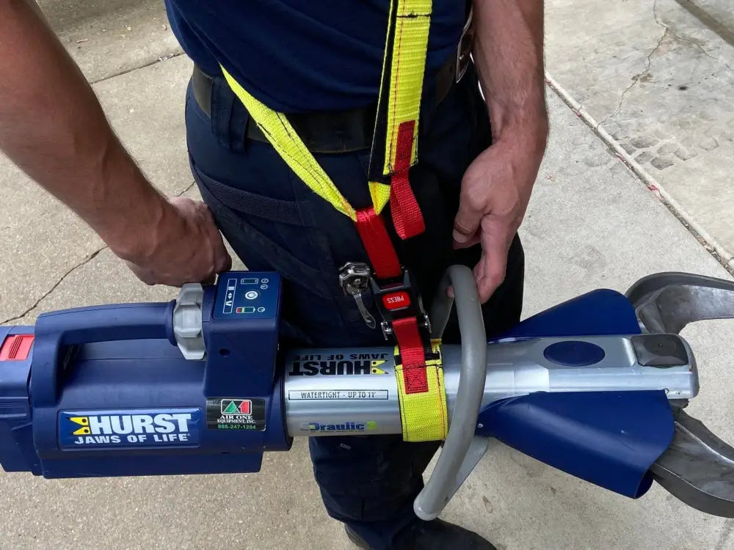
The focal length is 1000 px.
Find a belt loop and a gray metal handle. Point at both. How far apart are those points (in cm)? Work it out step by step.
Belt loop: at (222, 111), depth ≈ 103.9 cm
Gray metal handle: at (464, 393), depth ≈ 95.8 cm
Difference in the image plane ≈ 37.4 cm
Depth difference = 103.9 - 95.8 = 8.1 cm
Distance = √(difference in the image plane² + depth difference²) = √(37.4² + 8.1²) = 38.3 cm
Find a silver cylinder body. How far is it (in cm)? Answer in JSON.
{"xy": [510, 374], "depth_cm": 103.8}
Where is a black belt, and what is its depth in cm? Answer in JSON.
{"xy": [337, 121], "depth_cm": 101.2}
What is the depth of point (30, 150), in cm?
95.6
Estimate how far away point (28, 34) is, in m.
0.931
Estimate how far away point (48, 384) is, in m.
1.024
